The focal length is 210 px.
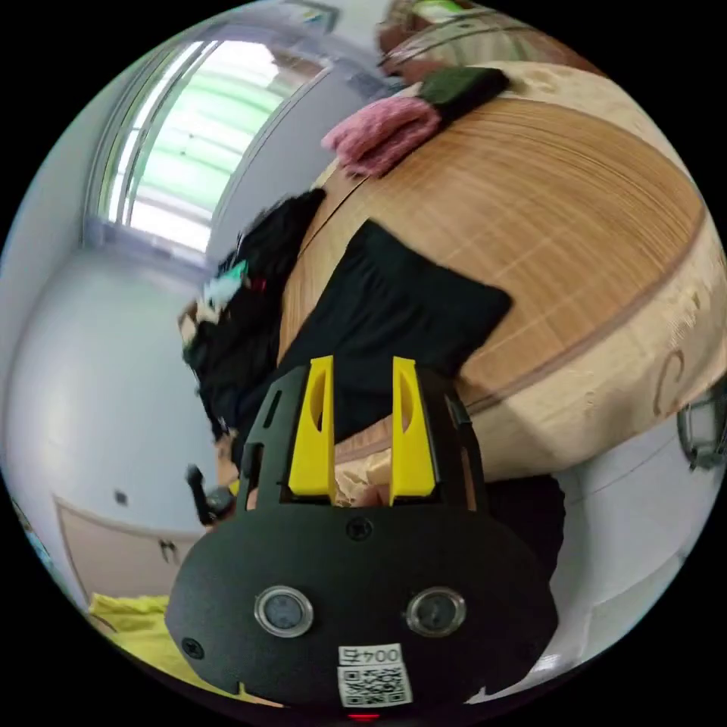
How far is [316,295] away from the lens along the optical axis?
23.60 inches

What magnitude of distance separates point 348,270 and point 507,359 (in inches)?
16.03

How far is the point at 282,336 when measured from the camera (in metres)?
0.727

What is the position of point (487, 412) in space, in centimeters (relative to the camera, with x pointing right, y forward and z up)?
(12.8, 19.5, -4.6)

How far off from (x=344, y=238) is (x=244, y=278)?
55.5 cm

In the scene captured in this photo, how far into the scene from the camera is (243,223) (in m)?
1.881

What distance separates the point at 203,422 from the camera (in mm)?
1597

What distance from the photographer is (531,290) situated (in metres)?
0.183

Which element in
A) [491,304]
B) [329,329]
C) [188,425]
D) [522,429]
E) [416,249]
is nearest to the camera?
[522,429]

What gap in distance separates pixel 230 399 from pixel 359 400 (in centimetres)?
76.6

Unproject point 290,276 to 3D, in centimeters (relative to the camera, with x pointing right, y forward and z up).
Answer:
(-33.9, 87.3, 41.5)

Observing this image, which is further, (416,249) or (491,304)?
(416,249)

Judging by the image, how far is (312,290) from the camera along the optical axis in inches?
25.14

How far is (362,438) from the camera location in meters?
0.321

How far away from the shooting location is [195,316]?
92.1cm

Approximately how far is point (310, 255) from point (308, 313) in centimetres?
32.3

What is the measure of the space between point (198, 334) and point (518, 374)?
3.768 ft

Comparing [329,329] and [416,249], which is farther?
[329,329]

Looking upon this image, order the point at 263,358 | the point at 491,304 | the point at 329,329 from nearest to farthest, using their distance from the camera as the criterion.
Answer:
the point at 491,304, the point at 329,329, the point at 263,358

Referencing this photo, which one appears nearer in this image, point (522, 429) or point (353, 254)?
point (522, 429)

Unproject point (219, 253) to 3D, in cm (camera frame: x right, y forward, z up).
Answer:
(-195.3, 218.7, 154.2)

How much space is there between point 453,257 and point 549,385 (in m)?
0.222

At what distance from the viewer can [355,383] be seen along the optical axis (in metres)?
0.355
